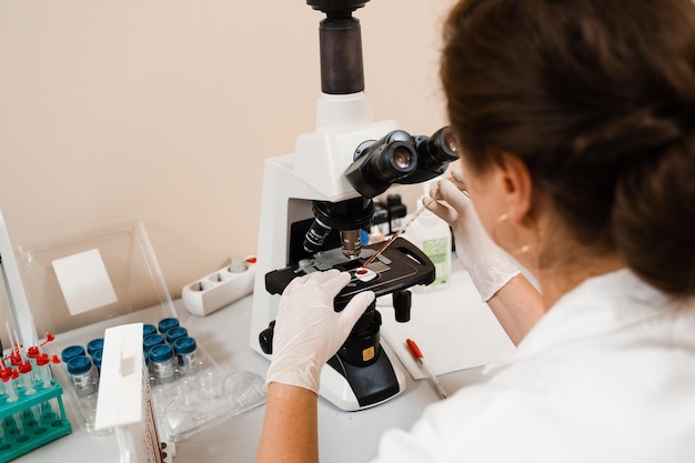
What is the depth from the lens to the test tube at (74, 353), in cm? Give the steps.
Edges: (61, 357), (84, 348)
Real size across the line of sight: about 4.8 cm
Size in the image = sqrt((84 - 61)^2 + (357 - 348)^2) = 25 px
Focal length: about 690 px
Depth = focal length * real size / size in the image = 690 * 4.8 / 25 = 132.5 cm
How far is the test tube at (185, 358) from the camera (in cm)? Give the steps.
Edges: (182, 337), (193, 373)
Real size across the line of sight: about 7.4 cm
Size in the image = sqrt((193 - 182)^2 + (373 - 337)^2) = 38 px
Depth = focal length * real size / size in the image = 690 * 7.4 / 38 = 134.4 cm
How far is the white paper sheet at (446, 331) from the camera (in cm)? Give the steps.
Edges: (391, 349), (491, 312)
Real size across the line of sight: about 22.5 cm
Size in the image = sqrt((491 - 391)^2 + (349 - 312)^2) = 107 px
Depth = focal length * real size / size in the image = 690 * 22.5 / 107 = 145.1 cm
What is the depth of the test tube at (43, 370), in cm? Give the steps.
Edges: (40, 353), (50, 387)
Real size across the line of sight: about 5.9 cm
Size in the image = sqrt((50 - 40)^2 + (387 - 353)^2) = 35 px
Depth = focal length * real size / size in the image = 690 * 5.9 / 35 = 116.3 cm
